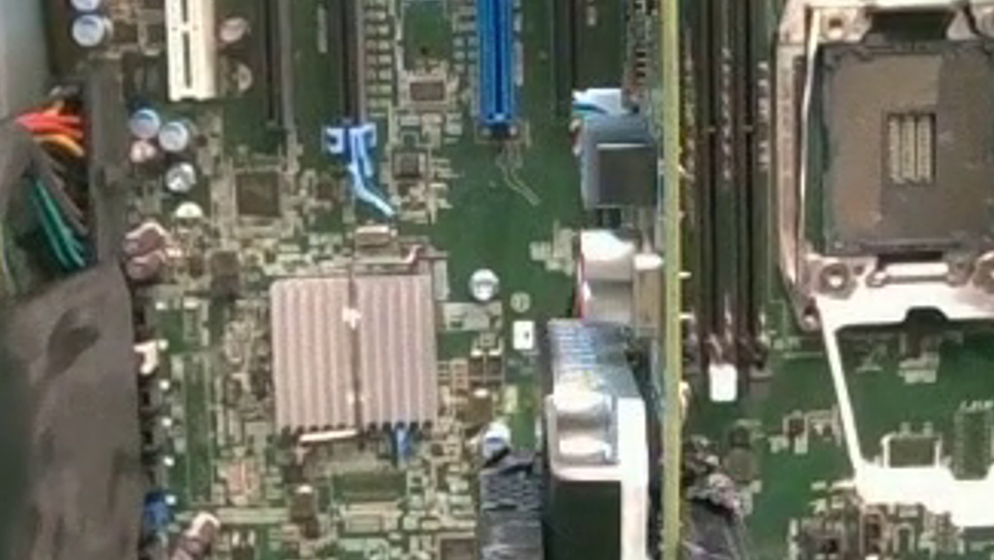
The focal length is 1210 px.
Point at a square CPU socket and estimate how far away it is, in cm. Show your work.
Pixel: (909, 111)
Endpoints: (909, 44), (909, 252)
Size in the image = 252 − 44 = 208 px
Actual size ≈ 5.9 cm
Depth = focal length × actual size ÷ size in the image = 1210 × 5.9 ÷ 208 = 34.3 cm
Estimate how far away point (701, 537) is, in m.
0.137
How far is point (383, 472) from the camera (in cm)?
34.1
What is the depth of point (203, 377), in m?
0.336
